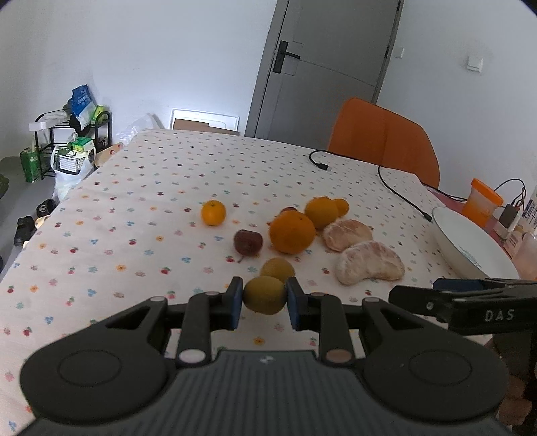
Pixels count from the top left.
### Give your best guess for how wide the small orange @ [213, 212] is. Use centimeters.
2.6 centimeters

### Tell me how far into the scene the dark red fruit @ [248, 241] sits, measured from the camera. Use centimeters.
21.4 centimeters

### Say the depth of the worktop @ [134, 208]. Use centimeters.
23.8 centimeters

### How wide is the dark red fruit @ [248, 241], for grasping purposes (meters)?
0.026 meters

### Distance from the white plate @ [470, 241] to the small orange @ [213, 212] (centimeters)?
44.4 centimeters

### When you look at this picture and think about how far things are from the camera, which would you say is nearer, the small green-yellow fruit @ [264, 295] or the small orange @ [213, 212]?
The small green-yellow fruit

